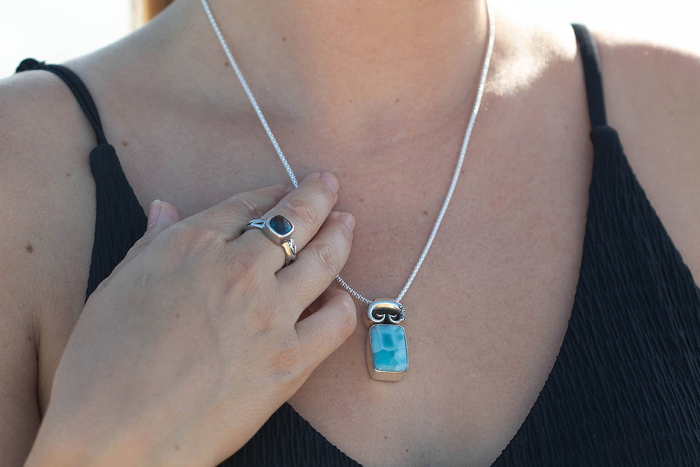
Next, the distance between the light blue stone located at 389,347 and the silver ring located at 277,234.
~6.9 cm.

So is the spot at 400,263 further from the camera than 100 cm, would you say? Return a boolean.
False

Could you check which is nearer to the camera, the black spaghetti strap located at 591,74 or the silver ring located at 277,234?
The silver ring.

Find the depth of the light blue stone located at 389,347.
~42.0 cm.

